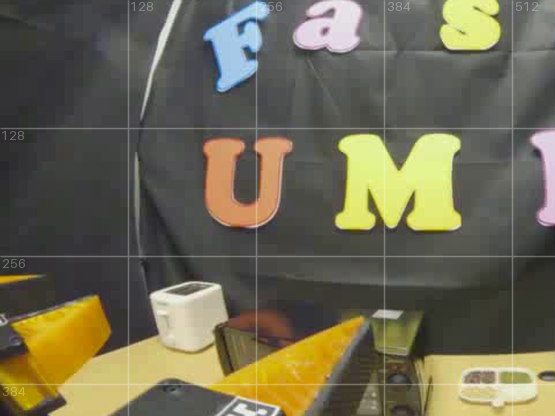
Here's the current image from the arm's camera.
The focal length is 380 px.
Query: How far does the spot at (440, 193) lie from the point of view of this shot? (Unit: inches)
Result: Looking through the camera, the spot at (440, 193) is about 37.2 inches away.
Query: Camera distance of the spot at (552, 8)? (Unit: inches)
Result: From the lens, the spot at (552, 8) is about 33.2 inches away.
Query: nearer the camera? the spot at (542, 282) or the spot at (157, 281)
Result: Between the spot at (542, 282) and the spot at (157, 281), the lens is nearest to the spot at (542, 282).
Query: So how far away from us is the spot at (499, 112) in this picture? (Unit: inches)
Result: In camera coordinates, the spot at (499, 112) has a depth of 35.2 inches.
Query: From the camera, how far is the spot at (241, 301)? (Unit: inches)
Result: The spot at (241, 301) is at a depth of 46.7 inches.
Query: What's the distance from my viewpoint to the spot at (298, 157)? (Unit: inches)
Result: The camera is separated from the spot at (298, 157) by 45.7 inches.
